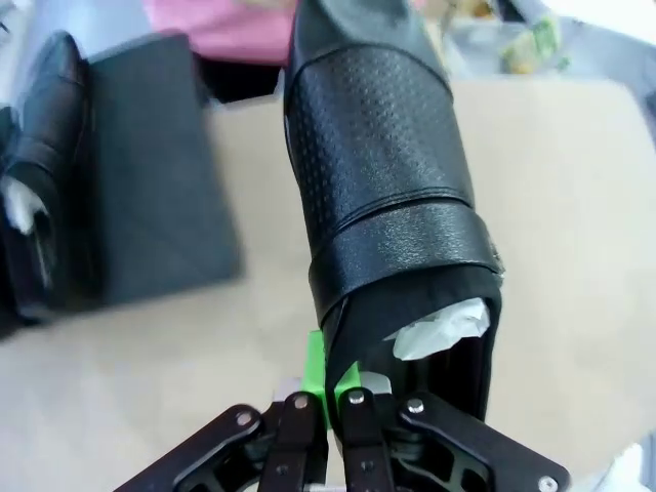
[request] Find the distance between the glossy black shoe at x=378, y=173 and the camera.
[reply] ~12.1 cm
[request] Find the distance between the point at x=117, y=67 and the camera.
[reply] ~29.3 cm
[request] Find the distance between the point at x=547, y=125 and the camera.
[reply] ~45.5 cm
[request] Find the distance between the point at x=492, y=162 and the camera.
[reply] ~43.7 cm
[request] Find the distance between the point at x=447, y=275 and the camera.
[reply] ~10.8 cm
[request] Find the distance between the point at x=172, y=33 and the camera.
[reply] ~29.7 cm
